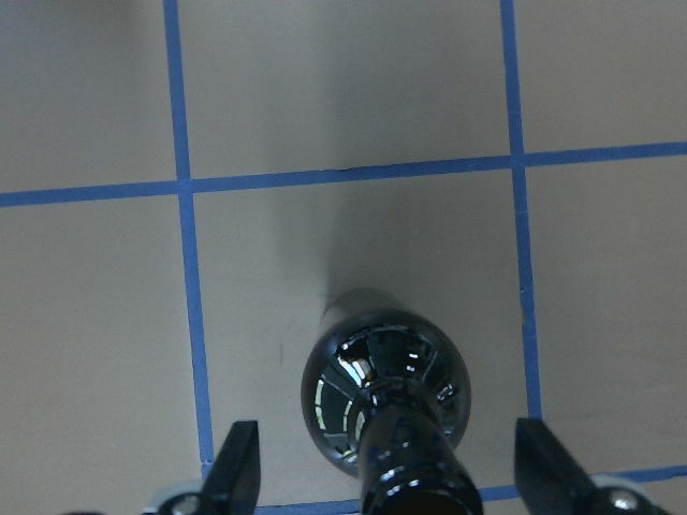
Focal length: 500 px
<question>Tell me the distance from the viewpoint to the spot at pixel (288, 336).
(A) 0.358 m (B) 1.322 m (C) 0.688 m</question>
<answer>A</answer>
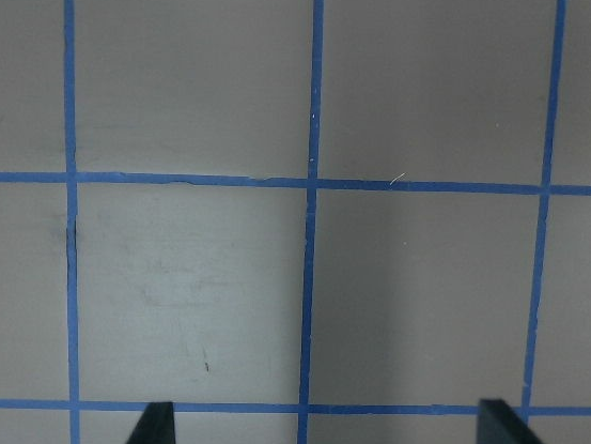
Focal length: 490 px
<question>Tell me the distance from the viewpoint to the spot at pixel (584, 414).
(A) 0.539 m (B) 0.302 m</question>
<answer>A</answer>
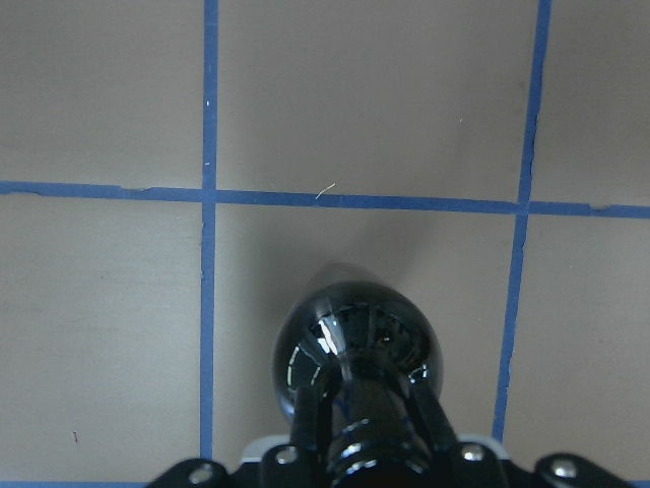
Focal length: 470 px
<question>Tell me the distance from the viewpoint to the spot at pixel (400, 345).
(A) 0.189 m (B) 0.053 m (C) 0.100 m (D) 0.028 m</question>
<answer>A</answer>
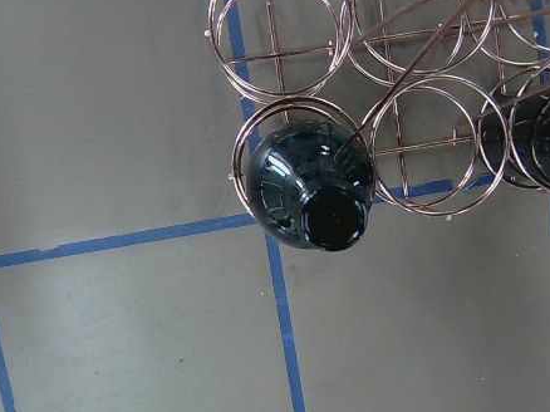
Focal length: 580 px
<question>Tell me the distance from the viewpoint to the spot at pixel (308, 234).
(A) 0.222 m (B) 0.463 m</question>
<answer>A</answer>
